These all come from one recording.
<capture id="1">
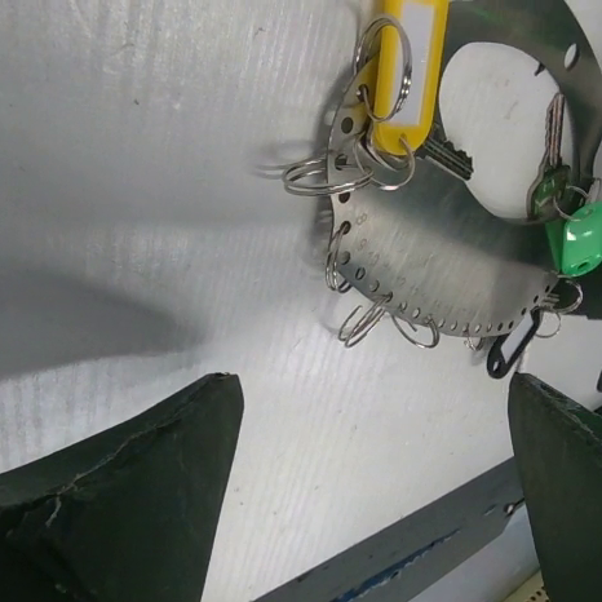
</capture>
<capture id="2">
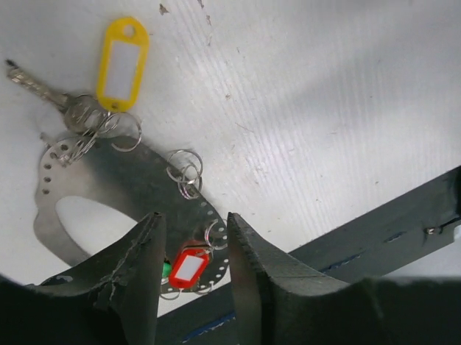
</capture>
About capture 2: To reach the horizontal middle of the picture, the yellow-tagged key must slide right.
